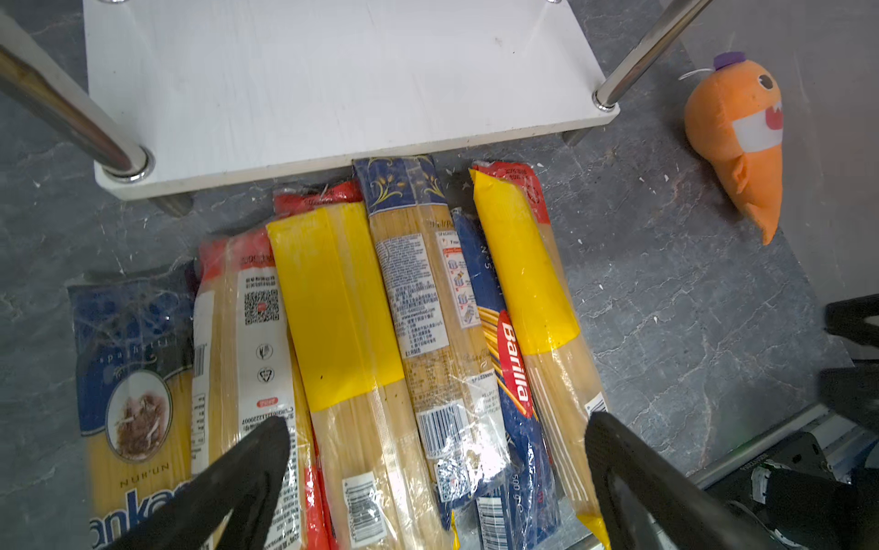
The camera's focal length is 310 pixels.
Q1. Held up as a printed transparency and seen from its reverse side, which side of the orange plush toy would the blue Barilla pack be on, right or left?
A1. right

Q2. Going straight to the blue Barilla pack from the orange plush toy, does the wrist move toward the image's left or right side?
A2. left

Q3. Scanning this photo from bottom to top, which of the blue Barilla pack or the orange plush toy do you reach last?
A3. the orange plush toy

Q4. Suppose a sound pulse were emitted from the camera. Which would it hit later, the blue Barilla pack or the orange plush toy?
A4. the orange plush toy

